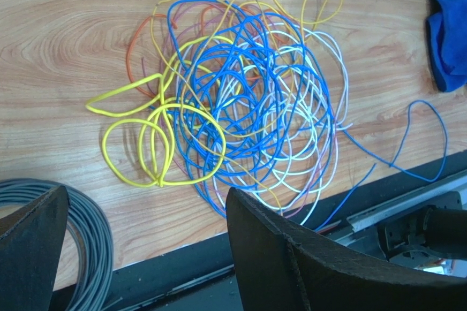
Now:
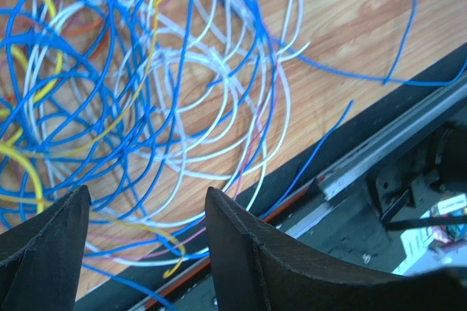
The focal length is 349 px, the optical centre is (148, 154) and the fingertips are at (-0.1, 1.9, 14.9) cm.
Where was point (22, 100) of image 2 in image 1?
[217, 104]
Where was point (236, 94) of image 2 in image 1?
[313, 140]
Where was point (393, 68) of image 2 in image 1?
[395, 159]
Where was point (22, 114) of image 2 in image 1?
[215, 112]
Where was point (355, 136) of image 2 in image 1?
[369, 201]
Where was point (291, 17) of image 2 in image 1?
[341, 108]
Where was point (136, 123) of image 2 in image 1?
[265, 136]
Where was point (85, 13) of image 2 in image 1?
[254, 70]
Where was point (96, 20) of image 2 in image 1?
[257, 76]
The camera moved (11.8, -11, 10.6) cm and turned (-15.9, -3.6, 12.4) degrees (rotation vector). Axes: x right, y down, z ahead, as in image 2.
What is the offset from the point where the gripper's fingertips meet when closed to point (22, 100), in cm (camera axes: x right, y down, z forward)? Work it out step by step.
In image 1: (217, 104)
Lens distortion: small
Corrected for the turn = (217, 104) rotated by (15.9, 3.6, -12.4) degrees = (222, -21)
Shift in x = 222 - 22 = 200 px
Pixels from centre = 222 - 148 = 74 px
Depth = (focal length · move right - pixels from centre · move ahead) / shift = (349 · 11.8 - 74 · 10.6) / 200 = (4118.2 - 784.4) / 200 = 3333.8 / 200 = 16.7 cm
Right of the camera = (x - centre x) · depth / focal length = (22 - 148) · 16.7 / 349 = -6.0 cm
Down from the camera = (y - centre y) · depth / focal length = (100 - 154) · 16.7 / 349 = -2.6 cm
Offset = (right, down, depth) - fingertips = (-6.0, -2.6, 16.7) - (-0.1, 1.9, 14.9) = (-5.9, -4.5, 1.8) cm
Between the fingers? no
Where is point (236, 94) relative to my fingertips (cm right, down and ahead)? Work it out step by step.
In image 1: (313, 140)
Lens distortion: small
Corrected for the turn = (313, 140) rotated by (15.9, 3.6, -12.4) degrees = (334, -5)
Shift in y = -5 - 94 = -99 px
Pixels from centre = -5 - 154 = -159 px
Depth = (focal length · move down - pixels from centre · move ahead) / shift = (349 · (-11) - (-159) · 10.6) / (-99) = (-3839 - (-1685.4)) / (-99) = -2153.6 / (-99) = 21.8 cm
Right of the camera = (x - centre x) · depth / focal length = (236 - 148) · 21.8 / 349 = 5.5 cm
Down from the camera = (y - centre y) · depth / focal length = (94 - 154) · 21.8 / 349 = -3.7 cm
Offset = (right, down, depth) - fingertips = (5.5, -3.7, 21.8) - (-0.1, 1.9, 14.9) = (5.6, -5.6, 6.9) cm
Between the fingers? no
